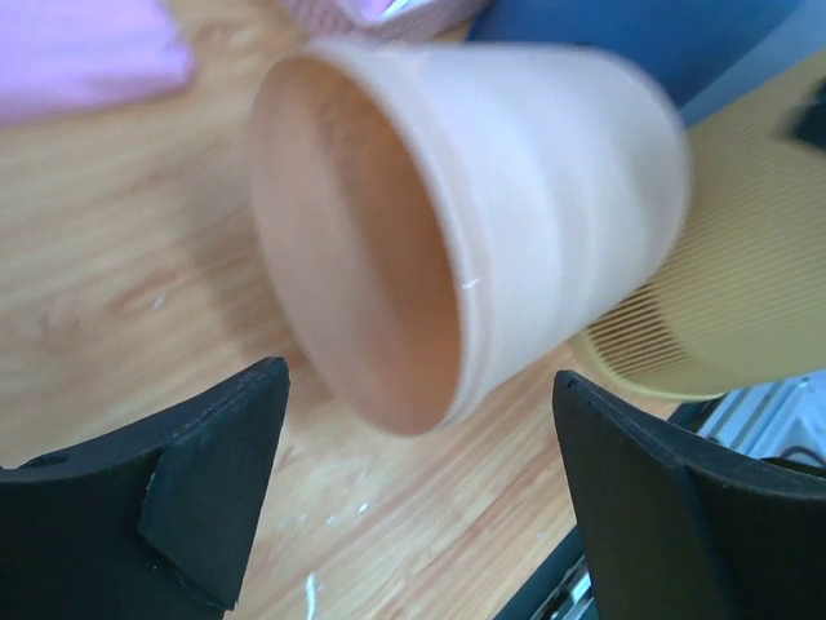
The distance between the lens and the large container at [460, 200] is 21.2 centimetres.
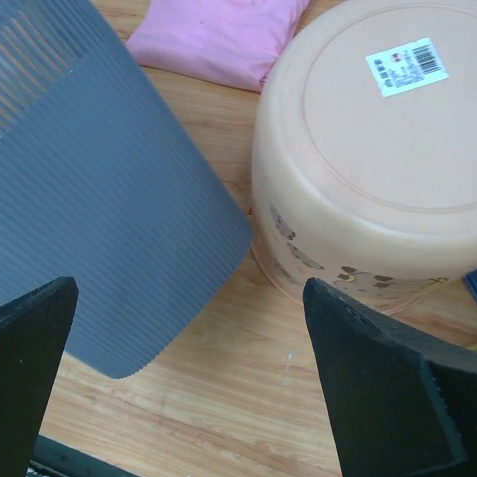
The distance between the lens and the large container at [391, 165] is 23.2 centimetres.
